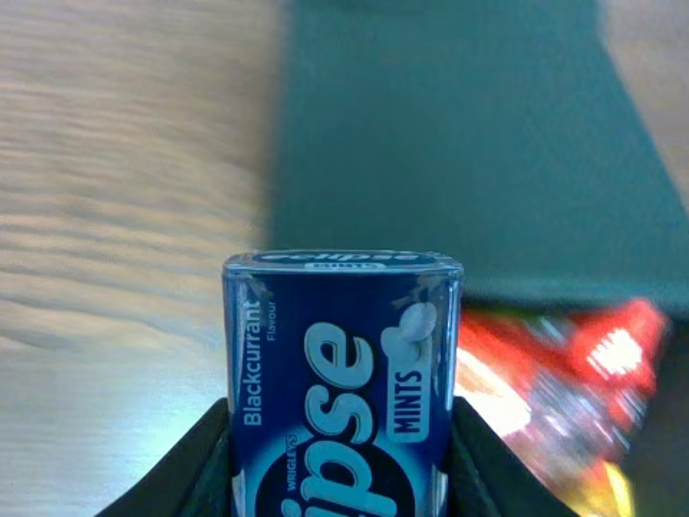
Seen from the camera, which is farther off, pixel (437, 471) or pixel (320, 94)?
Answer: Pixel (320, 94)
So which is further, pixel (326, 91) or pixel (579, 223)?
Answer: Pixel (326, 91)
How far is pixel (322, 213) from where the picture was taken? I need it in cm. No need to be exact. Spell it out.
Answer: Twenty-six centimetres
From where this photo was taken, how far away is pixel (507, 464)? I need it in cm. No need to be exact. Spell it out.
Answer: Seven centimetres
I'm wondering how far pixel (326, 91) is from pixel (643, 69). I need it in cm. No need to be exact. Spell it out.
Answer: Twenty-one centimetres
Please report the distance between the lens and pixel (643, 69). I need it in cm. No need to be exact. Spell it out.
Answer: Thirty centimetres
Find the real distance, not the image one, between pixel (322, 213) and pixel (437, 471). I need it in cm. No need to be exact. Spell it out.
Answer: Twenty centimetres
